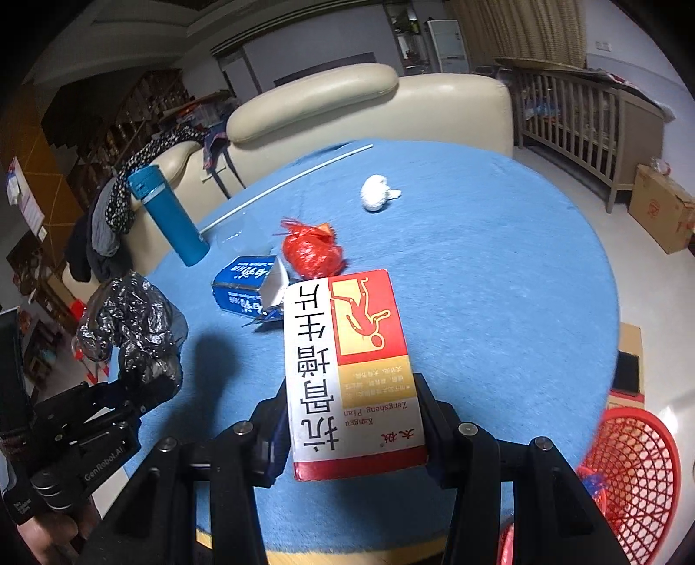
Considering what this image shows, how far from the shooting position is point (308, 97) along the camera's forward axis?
539mm

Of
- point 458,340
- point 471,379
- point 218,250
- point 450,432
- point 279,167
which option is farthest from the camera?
point 279,167

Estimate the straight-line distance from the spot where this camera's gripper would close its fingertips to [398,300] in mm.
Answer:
143

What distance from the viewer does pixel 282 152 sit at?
0.69 m

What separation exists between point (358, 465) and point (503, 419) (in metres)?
0.14

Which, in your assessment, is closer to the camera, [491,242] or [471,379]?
[471,379]

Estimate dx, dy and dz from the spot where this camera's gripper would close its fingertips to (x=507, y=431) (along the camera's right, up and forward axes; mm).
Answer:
(109, -52, 22)

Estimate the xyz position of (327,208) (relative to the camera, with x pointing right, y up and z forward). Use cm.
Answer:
(-4.1, 16.5, 43.3)

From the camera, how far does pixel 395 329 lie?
9.8cm

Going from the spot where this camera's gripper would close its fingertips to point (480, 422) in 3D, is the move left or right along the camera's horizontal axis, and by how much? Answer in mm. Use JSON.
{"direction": "right", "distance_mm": 91}

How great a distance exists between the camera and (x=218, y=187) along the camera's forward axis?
0.75 metres

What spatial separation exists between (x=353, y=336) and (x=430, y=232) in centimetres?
26.0

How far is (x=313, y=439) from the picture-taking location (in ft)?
0.26

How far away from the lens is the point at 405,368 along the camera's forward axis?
3.57 inches

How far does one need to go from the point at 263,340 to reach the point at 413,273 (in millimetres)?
174

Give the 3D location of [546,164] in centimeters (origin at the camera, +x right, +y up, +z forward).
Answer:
(159.3, 115.3, 152.6)

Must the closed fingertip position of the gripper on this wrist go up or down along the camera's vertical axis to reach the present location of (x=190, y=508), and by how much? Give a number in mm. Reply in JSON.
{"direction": "down", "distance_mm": 20}

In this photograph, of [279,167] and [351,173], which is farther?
[279,167]

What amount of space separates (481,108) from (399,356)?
82.4cm

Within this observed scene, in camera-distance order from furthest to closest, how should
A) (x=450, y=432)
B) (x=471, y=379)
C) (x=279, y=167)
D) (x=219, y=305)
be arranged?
(x=279, y=167)
(x=219, y=305)
(x=471, y=379)
(x=450, y=432)

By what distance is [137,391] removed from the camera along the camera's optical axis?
0.14 m

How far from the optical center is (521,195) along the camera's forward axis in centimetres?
32.2

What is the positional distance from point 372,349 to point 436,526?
0.459 feet

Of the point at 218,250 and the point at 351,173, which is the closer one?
the point at 218,250

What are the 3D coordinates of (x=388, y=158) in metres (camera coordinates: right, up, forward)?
(0.084, 0.333, 0.535)

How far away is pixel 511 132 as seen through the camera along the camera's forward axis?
616mm

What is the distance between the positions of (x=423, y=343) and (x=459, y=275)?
89 mm
